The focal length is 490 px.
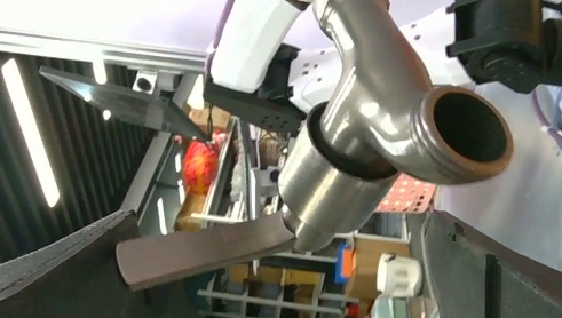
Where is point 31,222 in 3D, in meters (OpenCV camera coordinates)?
(-1.672, 0.427, 3.368)

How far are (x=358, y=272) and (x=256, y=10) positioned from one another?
3.815 m

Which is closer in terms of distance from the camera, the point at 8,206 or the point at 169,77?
the point at 169,77

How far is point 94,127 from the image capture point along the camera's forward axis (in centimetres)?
396.2

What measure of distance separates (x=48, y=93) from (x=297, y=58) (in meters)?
3.171

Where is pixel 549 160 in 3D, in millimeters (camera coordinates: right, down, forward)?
(304, 2, 540)

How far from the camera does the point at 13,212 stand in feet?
10.334

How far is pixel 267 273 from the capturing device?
4.420m

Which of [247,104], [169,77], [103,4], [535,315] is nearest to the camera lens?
[535,315]

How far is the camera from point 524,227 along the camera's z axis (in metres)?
0.583

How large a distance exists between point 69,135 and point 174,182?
4.273ft

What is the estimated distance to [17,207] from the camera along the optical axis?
319.5 centimetres

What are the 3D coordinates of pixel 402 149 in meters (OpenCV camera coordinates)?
(0.023, -0.002, 0.093)

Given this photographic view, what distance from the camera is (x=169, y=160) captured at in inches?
190.70

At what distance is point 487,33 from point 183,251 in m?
0.383

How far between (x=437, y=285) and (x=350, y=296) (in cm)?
432.8

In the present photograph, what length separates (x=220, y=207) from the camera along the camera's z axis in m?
4.546

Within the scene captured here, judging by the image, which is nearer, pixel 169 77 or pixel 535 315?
pixel 535 315

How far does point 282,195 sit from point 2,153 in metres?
3.274

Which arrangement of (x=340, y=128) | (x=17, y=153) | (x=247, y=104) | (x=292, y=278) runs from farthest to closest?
1. (x=292, y=278)
2. (x=17, y=153)
3. (x=247, y=104)
4. (x=340, y=128)

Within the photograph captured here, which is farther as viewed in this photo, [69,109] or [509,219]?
[69,109]

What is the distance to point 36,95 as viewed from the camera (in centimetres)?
316.4

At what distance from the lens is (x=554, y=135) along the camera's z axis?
527 millimetres
